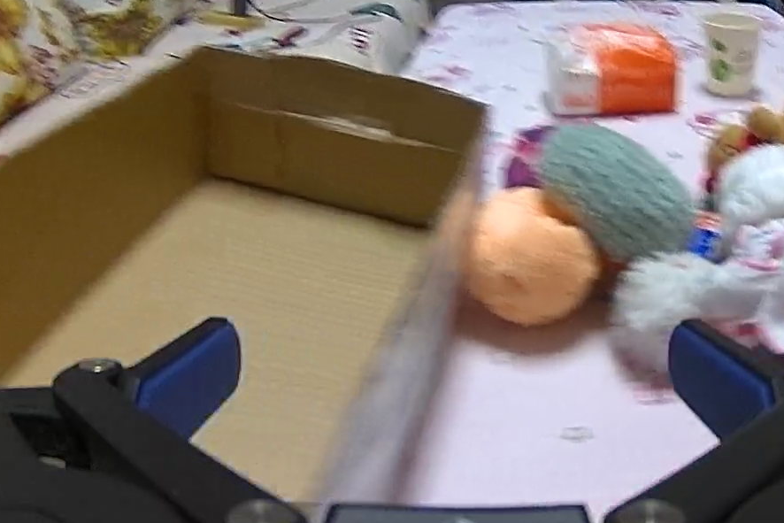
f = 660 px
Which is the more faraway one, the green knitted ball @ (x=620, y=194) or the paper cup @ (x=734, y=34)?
the paper cup
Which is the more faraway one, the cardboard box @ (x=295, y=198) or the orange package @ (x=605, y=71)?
the orange package
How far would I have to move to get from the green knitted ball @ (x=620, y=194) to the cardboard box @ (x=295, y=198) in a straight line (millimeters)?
212 millimeters
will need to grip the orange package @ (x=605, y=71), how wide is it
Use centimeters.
11.6 centimeters
